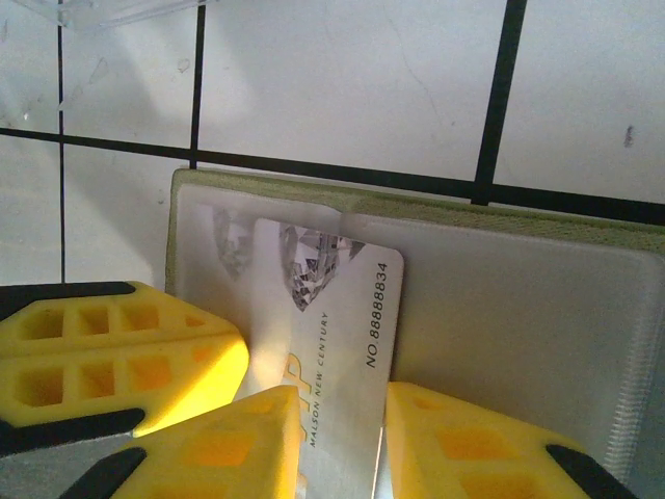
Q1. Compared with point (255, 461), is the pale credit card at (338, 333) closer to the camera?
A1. No

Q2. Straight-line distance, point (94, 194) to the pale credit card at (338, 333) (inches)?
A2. 6 inches

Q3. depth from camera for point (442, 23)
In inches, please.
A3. 4 inches

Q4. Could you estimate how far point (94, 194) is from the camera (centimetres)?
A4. 18 centimetres

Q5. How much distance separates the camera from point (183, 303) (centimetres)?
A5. 13 centimetres

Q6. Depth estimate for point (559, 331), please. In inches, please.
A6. 3 inches

